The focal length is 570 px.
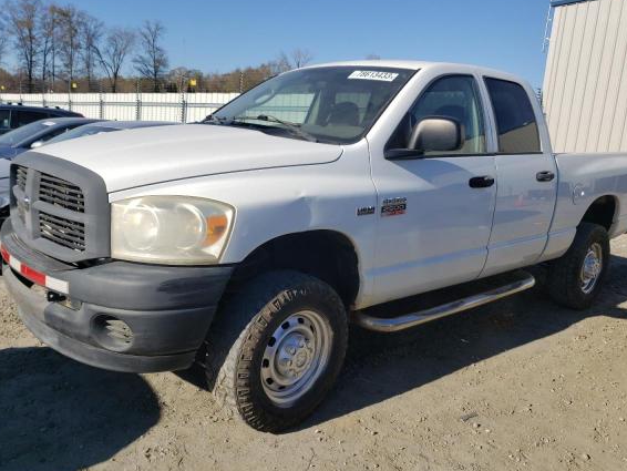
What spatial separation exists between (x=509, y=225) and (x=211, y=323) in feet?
7.85

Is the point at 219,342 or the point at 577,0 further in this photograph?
the point at 577,0

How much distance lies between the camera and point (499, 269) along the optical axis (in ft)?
13.9

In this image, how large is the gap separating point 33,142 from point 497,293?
251 inches

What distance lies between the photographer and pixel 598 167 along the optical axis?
503cm

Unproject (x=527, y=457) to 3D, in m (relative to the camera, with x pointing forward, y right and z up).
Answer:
(2.95, 1.10, -1.14)

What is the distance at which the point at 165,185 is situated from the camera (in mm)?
2566

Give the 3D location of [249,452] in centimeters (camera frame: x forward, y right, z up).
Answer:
(285, -31, -107)

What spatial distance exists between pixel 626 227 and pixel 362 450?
4189 mm

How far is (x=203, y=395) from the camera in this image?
3.35 metres

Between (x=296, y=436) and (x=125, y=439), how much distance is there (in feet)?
2.83

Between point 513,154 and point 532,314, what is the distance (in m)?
1.78

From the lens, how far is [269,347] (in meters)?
2.91

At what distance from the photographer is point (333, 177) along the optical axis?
298cm

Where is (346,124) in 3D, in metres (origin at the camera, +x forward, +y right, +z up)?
(3.39, 0.19, 0.66)

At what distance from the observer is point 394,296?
3.47 metres

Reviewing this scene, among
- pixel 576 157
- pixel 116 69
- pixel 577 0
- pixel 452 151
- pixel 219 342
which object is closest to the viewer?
pixel 219 342

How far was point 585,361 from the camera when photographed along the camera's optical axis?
4194 mm

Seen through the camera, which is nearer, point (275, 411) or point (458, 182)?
point (275, 411)

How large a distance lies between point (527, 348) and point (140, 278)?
3151 mm

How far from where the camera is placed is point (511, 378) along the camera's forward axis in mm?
3844

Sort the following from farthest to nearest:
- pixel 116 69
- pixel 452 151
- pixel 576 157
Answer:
1. pixel 116 69
2. pixel 576 157
3. pixel 452 151

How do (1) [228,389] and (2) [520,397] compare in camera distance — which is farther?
(2) [520,397]
